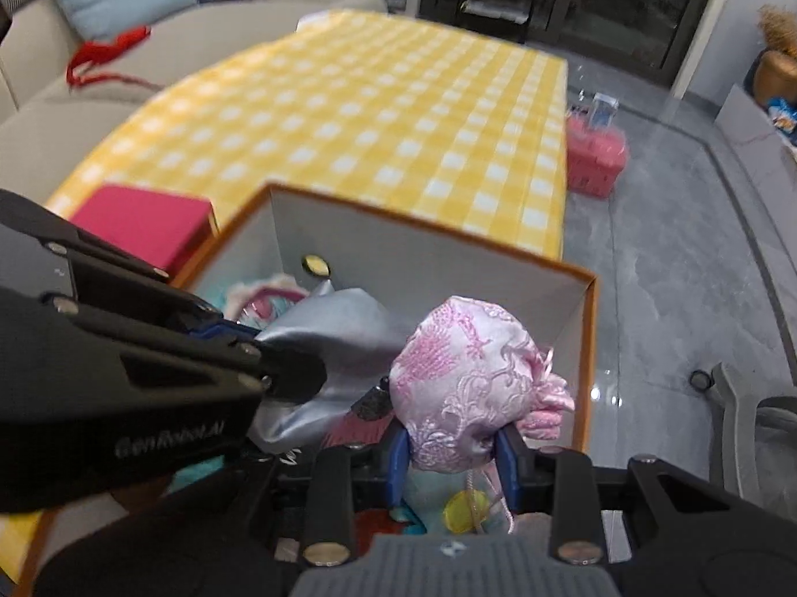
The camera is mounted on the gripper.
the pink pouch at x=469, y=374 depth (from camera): 13.5 cm
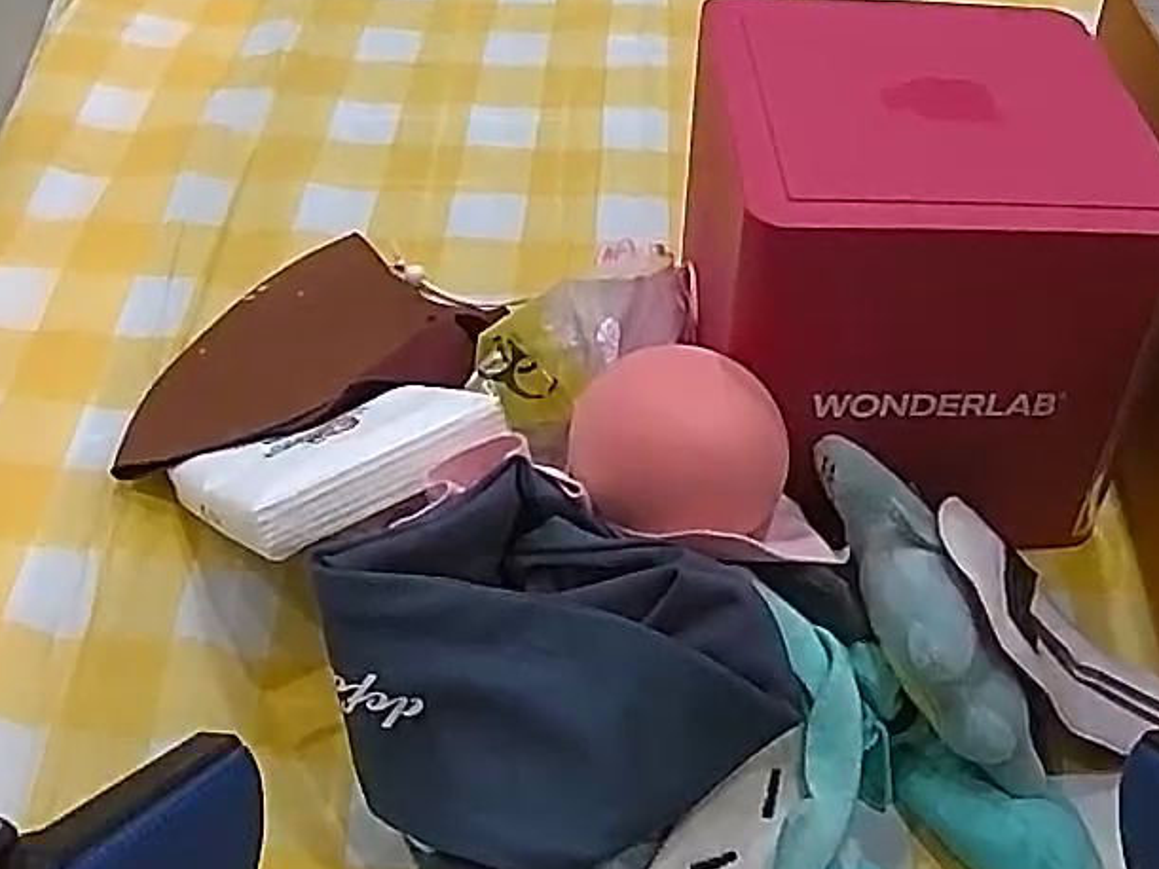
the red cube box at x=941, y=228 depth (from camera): 31.8 cm
